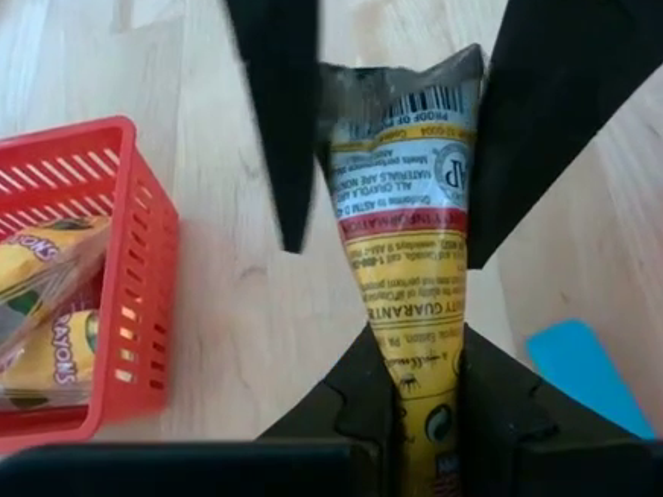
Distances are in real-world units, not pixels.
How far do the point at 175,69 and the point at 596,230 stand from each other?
0.224m

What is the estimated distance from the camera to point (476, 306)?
183mm

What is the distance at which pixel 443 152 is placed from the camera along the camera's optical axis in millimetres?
83

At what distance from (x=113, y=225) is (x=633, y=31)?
0.522ft

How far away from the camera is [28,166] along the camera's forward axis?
205mm

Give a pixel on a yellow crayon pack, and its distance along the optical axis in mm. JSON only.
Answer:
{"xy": [399, 245], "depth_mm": 81}

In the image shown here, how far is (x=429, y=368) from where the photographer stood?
78 mm

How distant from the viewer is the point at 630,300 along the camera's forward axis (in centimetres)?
16.9

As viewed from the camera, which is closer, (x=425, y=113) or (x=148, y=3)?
(x=425, y=113)

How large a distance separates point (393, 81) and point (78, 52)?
276mm

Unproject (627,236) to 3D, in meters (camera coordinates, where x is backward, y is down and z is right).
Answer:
(-0.177, -0.005, 0.111)

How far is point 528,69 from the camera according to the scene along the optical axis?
0.252ft

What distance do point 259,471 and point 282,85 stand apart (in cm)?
5.7

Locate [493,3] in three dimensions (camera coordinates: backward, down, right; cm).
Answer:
(-23.1, -11.8, 7.8)

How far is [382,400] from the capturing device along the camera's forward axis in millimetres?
69

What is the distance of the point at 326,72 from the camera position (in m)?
0.091

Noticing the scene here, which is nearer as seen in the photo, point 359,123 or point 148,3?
point 359,123

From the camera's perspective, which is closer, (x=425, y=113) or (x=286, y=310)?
(x=425, y=113)
